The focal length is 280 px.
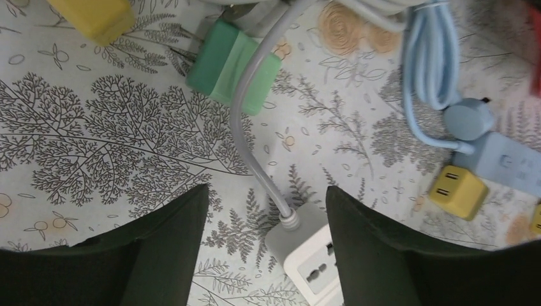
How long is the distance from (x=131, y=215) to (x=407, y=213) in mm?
247

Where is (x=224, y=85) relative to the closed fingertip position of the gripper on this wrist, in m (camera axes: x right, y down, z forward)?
(-0.025, -0.059, 0.007)

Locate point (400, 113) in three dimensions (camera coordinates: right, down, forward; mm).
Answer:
(115, -38, 242)

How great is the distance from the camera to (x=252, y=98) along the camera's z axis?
16.5 centimetres

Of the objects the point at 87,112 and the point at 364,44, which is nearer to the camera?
the point at 87,112

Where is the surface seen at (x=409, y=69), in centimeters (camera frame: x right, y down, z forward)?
(11.5, -7.2, 22.7)

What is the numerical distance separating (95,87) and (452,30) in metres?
0.256

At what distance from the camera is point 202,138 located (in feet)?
0.603

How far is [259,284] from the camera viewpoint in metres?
0.226

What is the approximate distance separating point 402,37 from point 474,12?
89 mm

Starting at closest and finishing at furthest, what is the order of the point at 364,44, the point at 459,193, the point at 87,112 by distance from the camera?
the point at 87,112 → the point at 364,44 → the point at 459,193

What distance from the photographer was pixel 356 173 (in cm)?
23.8

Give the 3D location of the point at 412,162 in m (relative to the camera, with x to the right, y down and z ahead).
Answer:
(0.134, 0.006, 0.260)

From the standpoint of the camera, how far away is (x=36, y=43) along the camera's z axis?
143mm

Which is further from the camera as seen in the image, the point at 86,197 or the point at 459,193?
the point at 459,193

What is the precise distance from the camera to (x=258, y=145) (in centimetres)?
19.9

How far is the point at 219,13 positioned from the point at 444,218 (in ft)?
0.985

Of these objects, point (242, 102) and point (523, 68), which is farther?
point (523, 68)

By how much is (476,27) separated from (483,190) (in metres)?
0.156

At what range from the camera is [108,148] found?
0.165m

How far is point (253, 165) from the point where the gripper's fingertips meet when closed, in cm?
3.7

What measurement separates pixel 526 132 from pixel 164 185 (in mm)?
396

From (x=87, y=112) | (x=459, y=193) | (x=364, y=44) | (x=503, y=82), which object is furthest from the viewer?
(x=503, y=82)

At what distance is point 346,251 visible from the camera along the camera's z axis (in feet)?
0.360

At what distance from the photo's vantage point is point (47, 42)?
0.144 m

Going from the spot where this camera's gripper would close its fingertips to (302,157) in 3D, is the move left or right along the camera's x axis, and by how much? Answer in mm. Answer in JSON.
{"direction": "right", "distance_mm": 26}

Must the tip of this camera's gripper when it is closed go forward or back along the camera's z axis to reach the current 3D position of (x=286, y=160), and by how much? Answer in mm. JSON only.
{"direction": "forward", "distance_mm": 61}
